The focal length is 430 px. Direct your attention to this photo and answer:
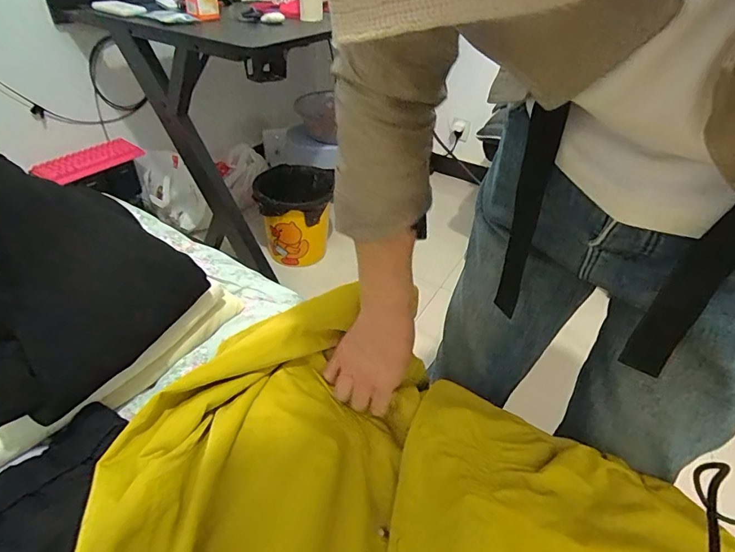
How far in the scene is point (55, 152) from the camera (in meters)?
1.221

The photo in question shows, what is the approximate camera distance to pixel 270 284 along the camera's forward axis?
64.6cm

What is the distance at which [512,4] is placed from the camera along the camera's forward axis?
0.181 m

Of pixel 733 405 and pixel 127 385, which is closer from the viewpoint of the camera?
pixel 733 405

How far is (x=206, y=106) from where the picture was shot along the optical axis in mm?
1442

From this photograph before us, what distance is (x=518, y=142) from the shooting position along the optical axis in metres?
0.426

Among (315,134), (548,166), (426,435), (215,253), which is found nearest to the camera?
(548,166)

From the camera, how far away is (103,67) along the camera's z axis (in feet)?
4.161

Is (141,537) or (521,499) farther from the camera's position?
(521,499)

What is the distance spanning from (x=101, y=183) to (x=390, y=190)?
3.900 ft

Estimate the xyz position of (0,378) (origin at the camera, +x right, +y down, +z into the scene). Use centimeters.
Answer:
(-32.7, 9.1, 38.7)

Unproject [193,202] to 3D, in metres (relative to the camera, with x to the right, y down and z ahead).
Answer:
(-0.591, -0.251, 1.461)

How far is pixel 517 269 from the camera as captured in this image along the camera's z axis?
423mm

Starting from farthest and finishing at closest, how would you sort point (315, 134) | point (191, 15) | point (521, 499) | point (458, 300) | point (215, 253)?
point (315, 134) → point (191, 15) → point (215, 253) → point (458, 300) → point (521, 499)

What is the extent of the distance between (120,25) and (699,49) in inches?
49.22

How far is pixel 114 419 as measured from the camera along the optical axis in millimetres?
436

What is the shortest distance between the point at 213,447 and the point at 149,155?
1.337 metres

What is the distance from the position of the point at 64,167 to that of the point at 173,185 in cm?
31.4

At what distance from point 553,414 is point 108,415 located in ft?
1.887

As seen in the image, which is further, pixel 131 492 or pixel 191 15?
pixel 191 15

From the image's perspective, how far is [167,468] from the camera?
0.341 m

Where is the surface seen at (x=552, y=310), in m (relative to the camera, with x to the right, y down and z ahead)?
(0.223, 0.042, 0.520)

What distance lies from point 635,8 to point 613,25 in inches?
0.49
